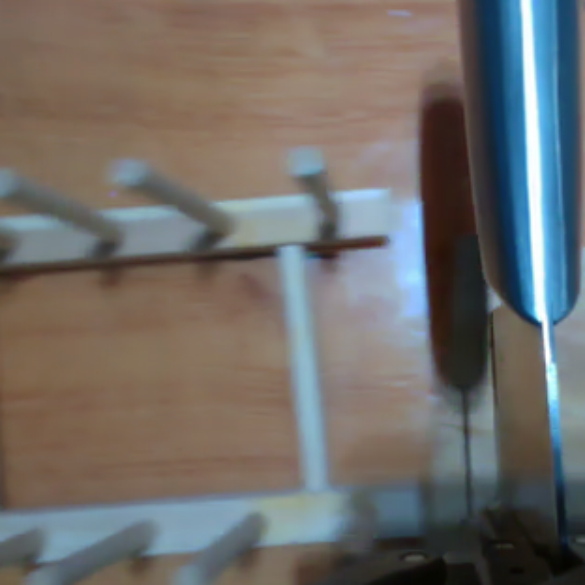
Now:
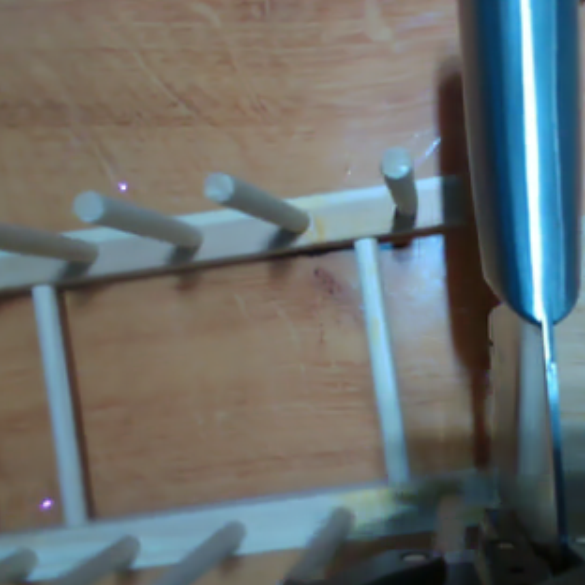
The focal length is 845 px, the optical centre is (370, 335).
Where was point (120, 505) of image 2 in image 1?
[32, 497]
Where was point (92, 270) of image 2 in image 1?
[14, 258]
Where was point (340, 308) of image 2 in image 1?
[264, 314]
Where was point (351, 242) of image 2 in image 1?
[276, 249]
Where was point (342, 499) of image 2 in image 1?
[258, 504]
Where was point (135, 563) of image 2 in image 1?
[42, 556]
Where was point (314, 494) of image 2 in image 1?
[230, 497]
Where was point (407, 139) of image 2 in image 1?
[338, 153]
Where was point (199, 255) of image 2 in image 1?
[123, 251]
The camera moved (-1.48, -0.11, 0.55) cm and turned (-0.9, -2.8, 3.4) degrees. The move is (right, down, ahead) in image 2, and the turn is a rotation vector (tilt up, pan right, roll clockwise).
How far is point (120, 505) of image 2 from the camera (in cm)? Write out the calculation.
In image 1: (32, 497)
Lens distortion: small
With the camera's turn undone = (32, 497) rotated by (0.9, 2.8, -3.4) degrees = (89, 499)
Parallax in x = 89 - 120 = -31 px
Pixels from centre = 89 - 370 = -281 px
Depth = (focal length * move right - pixels from centre * move ahead) / parallax = (845 * (-1.48) - (-281) * 0.55) / (-31) = (-1250.6 - (-154.55)) / (-31) = -1096.05 / (-31) = 35.4 cm
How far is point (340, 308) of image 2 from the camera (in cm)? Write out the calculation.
In image 1: (264, 314)
Lens distortion: small
With the camera's turn undone = (264, 314) rotated by (0.9, 2.8, -3.4) degrees = (304, 306)
Parallax in x = 304 - 340 = -36 px
Pixels from centre = 304 - 370 = -66 px
Depth = (focal length * move right - pixels from centre * move ahead) / parallax = (845 * (-1.48) - (-66) * 0.55) / (-36) = (-1250.6 - (-36.3)) / (-36) = -1214.3 / (-36) = 33.7 cm
